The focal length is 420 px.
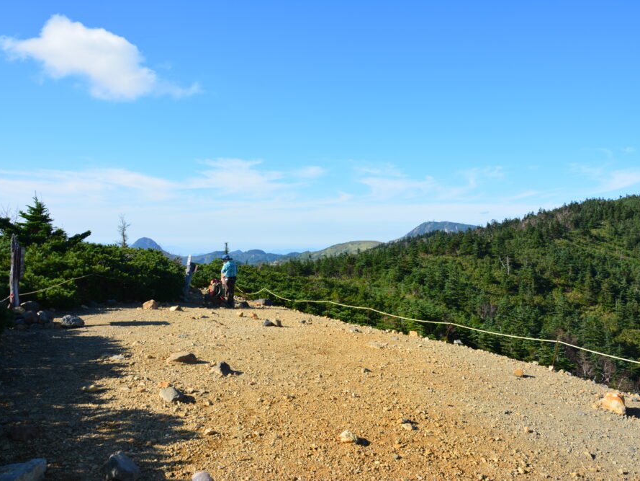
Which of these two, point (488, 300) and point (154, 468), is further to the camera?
point (488, 300)

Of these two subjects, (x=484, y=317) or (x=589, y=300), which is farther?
(x=589, y=300)

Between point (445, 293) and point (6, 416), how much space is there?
5238cm

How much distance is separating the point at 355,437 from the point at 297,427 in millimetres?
758

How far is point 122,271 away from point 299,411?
11.0 metres

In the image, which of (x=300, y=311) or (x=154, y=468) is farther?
(x=300, y=311)

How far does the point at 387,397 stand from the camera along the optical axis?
656 centimetres

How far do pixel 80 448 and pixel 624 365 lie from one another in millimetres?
53973

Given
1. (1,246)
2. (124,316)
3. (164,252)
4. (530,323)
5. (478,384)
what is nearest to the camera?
(478,384)

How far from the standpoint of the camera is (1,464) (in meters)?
4.16

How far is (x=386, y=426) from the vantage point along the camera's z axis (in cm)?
556

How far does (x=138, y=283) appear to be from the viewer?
14.5m

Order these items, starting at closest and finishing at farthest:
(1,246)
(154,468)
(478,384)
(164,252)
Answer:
1. (154,468)
2. (478,384)
3. (1,246)
4. (164,252)

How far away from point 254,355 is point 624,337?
75.2 m

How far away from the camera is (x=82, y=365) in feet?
23.8

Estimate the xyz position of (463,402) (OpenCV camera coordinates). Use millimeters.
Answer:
(2348, 2643, 6686)

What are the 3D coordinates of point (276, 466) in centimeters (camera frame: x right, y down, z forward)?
(-46, 240, 443)

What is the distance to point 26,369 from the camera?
6984 mm

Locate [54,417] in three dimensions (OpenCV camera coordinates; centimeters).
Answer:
(-328, 218, 524)

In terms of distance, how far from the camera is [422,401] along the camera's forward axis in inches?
258

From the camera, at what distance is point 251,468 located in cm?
434

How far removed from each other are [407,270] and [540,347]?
39.3 meters

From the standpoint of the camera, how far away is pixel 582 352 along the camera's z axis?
1682 inches
